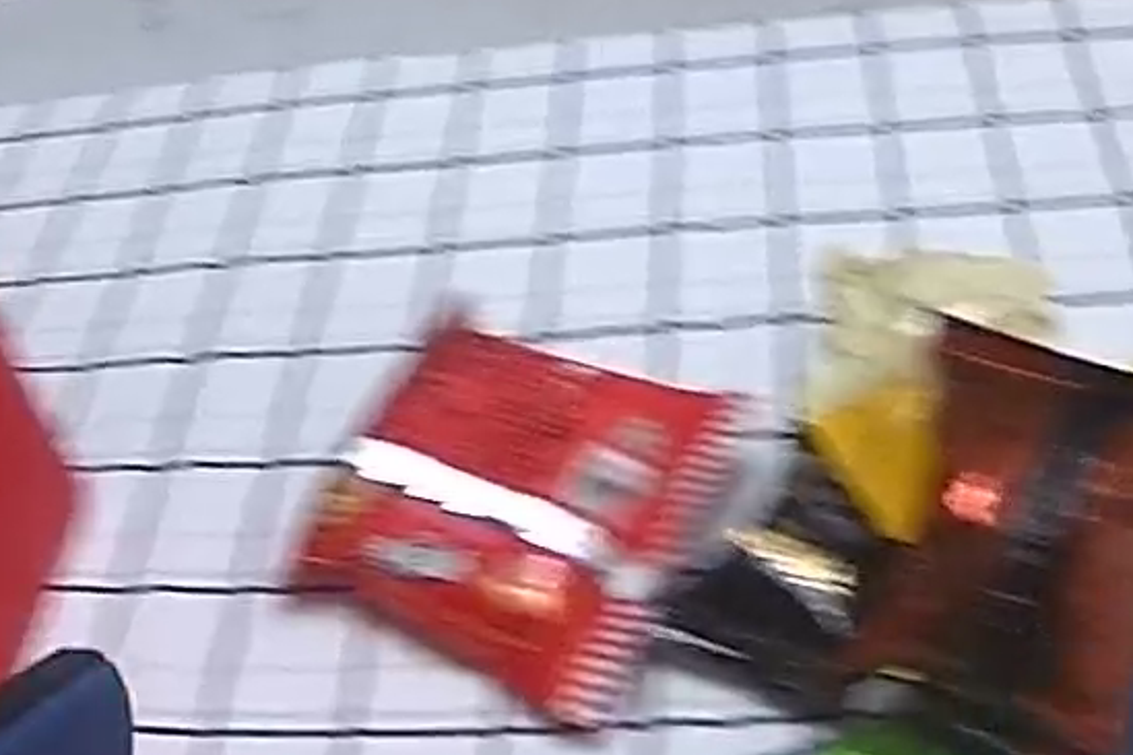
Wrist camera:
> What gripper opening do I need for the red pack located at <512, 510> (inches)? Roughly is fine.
Roughly 3 inches.
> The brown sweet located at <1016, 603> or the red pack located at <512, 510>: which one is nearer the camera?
The brown sweet is in front.
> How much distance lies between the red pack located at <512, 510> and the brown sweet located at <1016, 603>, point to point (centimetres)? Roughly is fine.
About 13 centimetres.
